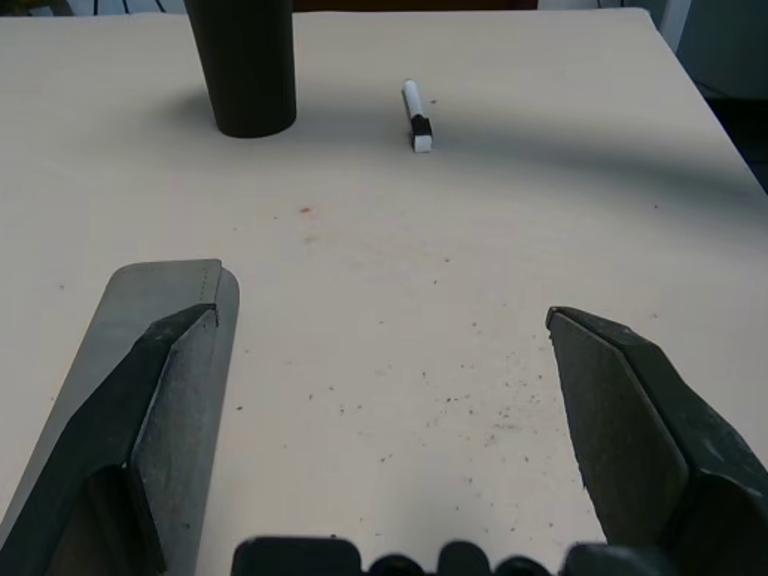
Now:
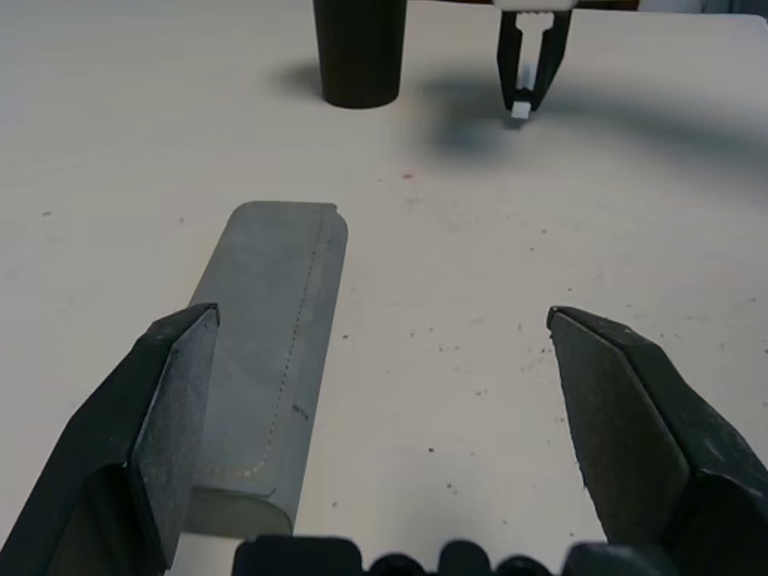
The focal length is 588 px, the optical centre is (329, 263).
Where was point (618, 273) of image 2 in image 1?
[523, 300]
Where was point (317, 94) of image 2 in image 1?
[211, 124]
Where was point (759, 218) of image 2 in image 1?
[656, 223]
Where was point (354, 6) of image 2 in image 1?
[235, 34]
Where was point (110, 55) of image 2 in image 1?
out of view
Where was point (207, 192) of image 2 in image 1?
[91, 250]
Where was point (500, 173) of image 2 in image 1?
[401, 198]
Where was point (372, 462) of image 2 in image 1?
hidden
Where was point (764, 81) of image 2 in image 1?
[651, 76]
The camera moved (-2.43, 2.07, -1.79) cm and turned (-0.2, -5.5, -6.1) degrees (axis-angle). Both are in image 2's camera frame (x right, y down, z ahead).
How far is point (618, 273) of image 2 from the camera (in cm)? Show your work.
Same point in image 1: (523, 300)
Lens distortion: small
Without the rotation = (523, 300) rotated by (0.2, 5.5, 6.1) degrees = (582, 324)
Parallax in y = 324 - 273 = 51 px
Pixels from centre = 324 - 263 = 61 px
Depth = (focal length * move down - pixels from centre * move ahead) / parallax = (588 * 2.07 - 61 * (-1.79)) / 51 = (1217.16 - (-109.19)) / 51 = 1326.35 / 51 = 26.0 cm
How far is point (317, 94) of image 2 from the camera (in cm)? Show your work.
Same point in image 1: (211, 124)
Lens distortion: small
Without the rotation = (211, 124) rotated by (0.2, 5.5, 6.1) degrees = (284, 115)
Parallax in x = 284 - 317 = -33 px
Pixels from centre = 284 - 329 = -45 px
Depth = (focal length * move right - pixels from centre * move ahead) / parallax = (588 * (-2.43) - (-45) * (-1.79)) / (-33) = (-1428.84 - 80.55) / (-33) = -1509.39 / (-33) = 45.7 cm
